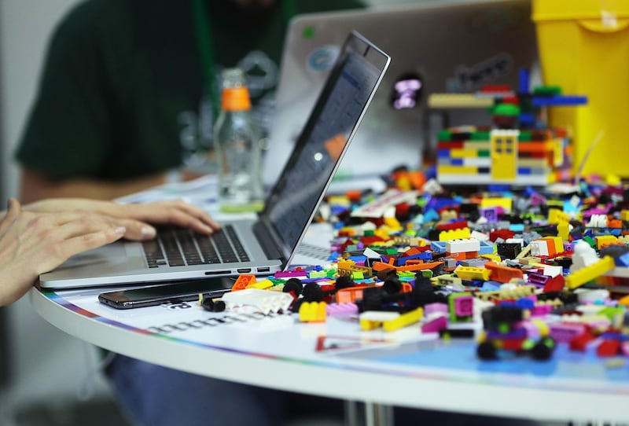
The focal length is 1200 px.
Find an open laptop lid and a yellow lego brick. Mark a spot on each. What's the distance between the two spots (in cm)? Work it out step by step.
Open laptop lid: at (322, 145), depth: about 124.9 cm
Yellow lego brick: at (457, 100), depth: about 146.1 cm
Difference in the image plane: about 17.8 cm
Depth difference = 146.1 - 124.9 = 21.2 cm
Distance = sqrt(difference in the image plane^2 + depth difference^2) = sqrt(17.8^2 + 21.2^2) = 27.7 cm
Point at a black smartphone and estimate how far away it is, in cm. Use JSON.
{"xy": [166, 292], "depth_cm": 107.1}
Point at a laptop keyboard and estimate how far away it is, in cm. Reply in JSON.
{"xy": [193, 247], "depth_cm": 122.0}
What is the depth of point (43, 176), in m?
2.089
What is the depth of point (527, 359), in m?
0.901
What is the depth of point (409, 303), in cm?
100.1
